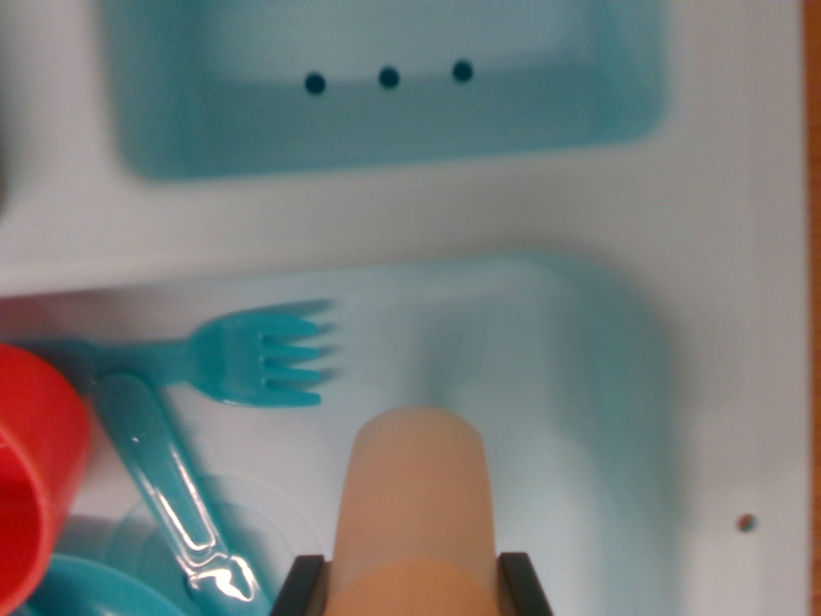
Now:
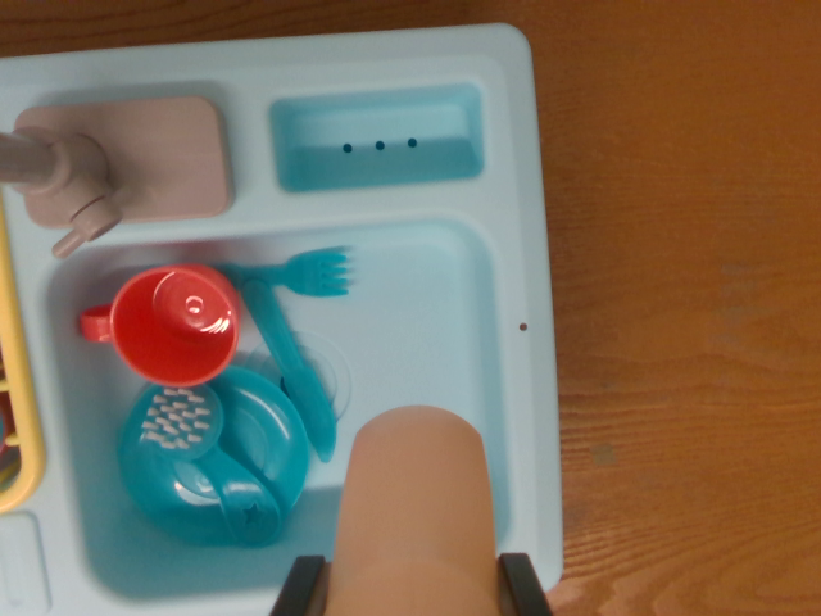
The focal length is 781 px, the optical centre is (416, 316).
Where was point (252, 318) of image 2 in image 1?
[115, 453]
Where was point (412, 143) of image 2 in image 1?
[462, 71]
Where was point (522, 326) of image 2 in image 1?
[745, 521]
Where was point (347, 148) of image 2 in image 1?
[313, 83]
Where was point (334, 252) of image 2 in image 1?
[290, 314]
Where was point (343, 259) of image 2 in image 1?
[309, 330]
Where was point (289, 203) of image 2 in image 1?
[154, 211]
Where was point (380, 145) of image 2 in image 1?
[389, 77]
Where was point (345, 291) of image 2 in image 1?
[314, 397]
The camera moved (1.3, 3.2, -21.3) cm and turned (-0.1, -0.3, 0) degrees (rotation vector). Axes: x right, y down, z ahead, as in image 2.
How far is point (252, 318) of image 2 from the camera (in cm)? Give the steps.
In image 1: (115, 453)
Lens distortion: small
Without the rotation = (115, 453) rotated by (0.1, 0.3, 0) degrees = (120, 451)
Shift in y = 451 - 318 = 133 px
Pixels from centre = 451 - 316 = 135 px
Depth = (focal length * move down - pixels from centre * move ahead) / shift = (781 * 3.2 - 135 * (-21.3)) / 133 = (2499.2 - (-2875.5)) / 133 = 5374.7 / 133 = 40.4 cm
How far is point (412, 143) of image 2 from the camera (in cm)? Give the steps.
In image 1: (462, 71)
Lens distortion: small
Without the rotation = (462, 71) rotated by (0.1, 0.3, 0) degrees = (466, 69)
Shift in y = 69 - 143 = -74 px
Pixels from centre = 69 - 316 = -247 px
Depth = (focal length * move down - pixels from centre * move ahead) / shift = (781 * 3.2 - (-247) * (-21.3)) / (-74) = (2499.2 - 5261.1) / (-74) = -2761.9 / (-74) = 37.3 cm
